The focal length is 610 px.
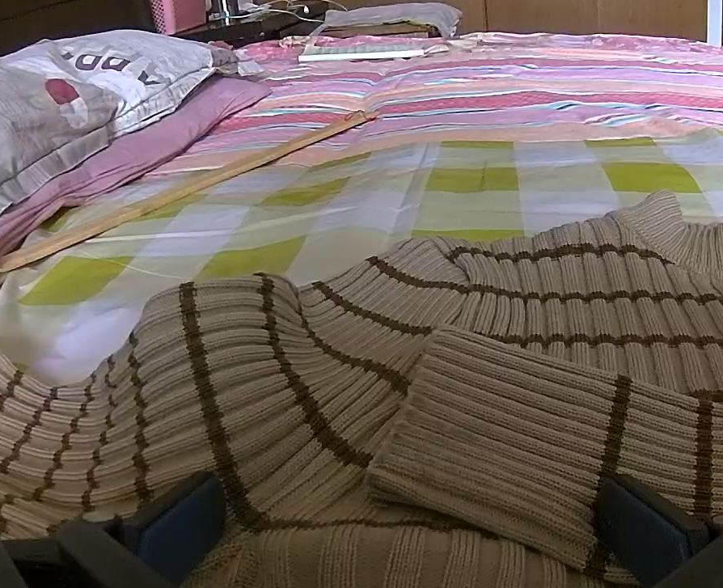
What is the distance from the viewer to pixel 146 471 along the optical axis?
0.519 ft

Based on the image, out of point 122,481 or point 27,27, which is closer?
point 122,481

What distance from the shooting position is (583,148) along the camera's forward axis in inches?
16.56

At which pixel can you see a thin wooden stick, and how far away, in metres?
(163, 199), 0.442 metres

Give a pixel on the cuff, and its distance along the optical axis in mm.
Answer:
(487,434), 162 mm

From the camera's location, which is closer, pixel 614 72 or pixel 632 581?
pixel 632 581

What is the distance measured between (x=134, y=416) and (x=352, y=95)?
2.015 ft

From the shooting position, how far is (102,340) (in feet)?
0.853

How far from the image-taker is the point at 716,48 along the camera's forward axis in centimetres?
90.1

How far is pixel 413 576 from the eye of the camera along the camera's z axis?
127 mm

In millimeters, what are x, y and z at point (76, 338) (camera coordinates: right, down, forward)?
(-137, 19, 267)

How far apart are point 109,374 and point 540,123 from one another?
43.3 cm

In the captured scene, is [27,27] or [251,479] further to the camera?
[27,27]

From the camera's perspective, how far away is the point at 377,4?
6.639 feet

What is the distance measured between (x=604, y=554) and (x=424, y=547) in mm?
44

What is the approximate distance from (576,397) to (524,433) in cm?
2.1

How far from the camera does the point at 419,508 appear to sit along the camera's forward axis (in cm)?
14.6

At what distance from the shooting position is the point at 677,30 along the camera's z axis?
6.048 feet

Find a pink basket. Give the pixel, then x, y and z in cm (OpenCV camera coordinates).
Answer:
[177,2], at (-44.4, -69.3, 126.9)

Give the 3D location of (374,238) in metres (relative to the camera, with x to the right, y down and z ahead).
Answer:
(0.007, -0.028, 0.304)
